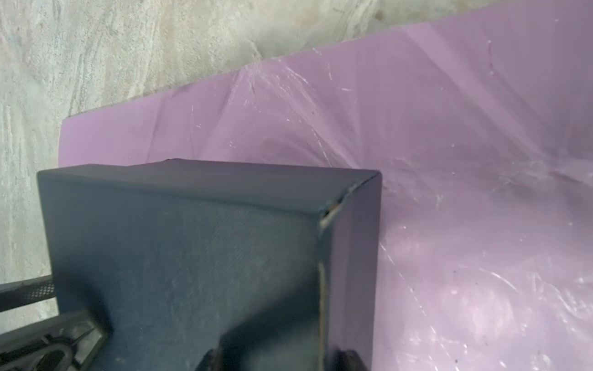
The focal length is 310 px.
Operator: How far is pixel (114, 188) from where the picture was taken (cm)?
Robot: 10.4 cm
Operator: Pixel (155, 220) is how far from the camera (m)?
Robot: 0.096 m
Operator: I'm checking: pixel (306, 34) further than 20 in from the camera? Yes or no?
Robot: no
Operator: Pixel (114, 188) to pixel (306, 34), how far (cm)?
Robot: 13.9 cm
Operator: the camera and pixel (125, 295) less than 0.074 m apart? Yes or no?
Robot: no
